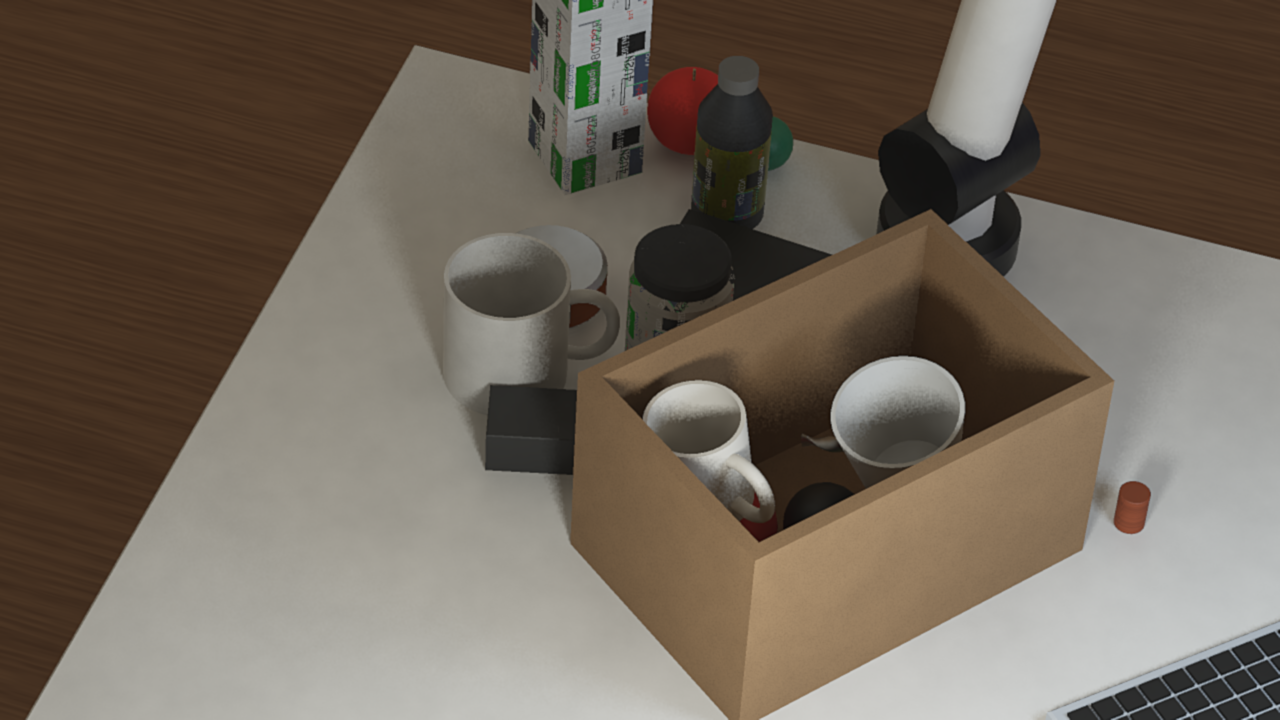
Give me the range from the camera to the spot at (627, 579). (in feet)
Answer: 8.4 feet.
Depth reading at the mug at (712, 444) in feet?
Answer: 8.4 feet.
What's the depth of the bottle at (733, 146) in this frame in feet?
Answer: 9.2 feet.
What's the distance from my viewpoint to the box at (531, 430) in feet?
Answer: 8.7 feet.
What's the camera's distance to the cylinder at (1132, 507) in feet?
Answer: 8.7 feet.
